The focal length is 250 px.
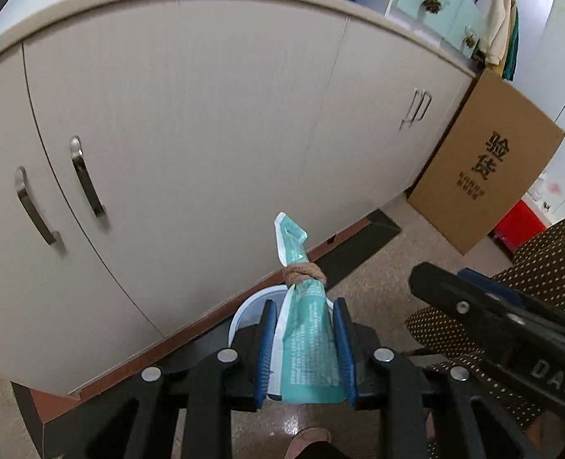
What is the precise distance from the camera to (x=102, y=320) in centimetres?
35.3

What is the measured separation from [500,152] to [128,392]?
4.015 feet

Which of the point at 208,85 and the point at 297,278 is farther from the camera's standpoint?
the point at 208,85

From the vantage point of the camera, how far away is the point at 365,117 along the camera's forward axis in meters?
0.47

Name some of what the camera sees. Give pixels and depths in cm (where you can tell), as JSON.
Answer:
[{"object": "cardboard box", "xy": [486, 173], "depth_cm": 82.4}, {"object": "beige cabinet", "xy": [201, 133], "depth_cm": 27.2}, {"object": "pale blue waste bin", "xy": [246, 310], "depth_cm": 48.9}, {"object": "brown polka-dot tabletop", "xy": [556, 264]}, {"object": "tan band", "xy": [303, 273]}, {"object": "teal wrapper", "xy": [306, 334], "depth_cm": 10.4}]

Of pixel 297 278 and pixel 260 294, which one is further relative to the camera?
pixel 260 294

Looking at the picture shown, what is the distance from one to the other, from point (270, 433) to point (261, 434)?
0.081 ft

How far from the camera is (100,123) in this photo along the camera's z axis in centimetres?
17.7

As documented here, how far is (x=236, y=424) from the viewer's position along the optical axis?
520 millimetres

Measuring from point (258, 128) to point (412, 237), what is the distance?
983 mm

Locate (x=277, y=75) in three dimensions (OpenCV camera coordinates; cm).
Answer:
(-1.0, -19.1, 27.4)

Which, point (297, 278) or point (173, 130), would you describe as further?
point (173, 130)

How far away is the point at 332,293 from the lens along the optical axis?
0.82m

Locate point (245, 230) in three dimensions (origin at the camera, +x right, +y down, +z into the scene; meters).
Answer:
(-0.072, 0.001, 0.491)

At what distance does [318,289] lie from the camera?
0.13 m

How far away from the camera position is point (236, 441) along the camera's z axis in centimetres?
48.9

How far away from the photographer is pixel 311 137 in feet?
1.35

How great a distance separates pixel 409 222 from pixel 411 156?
38.9cm
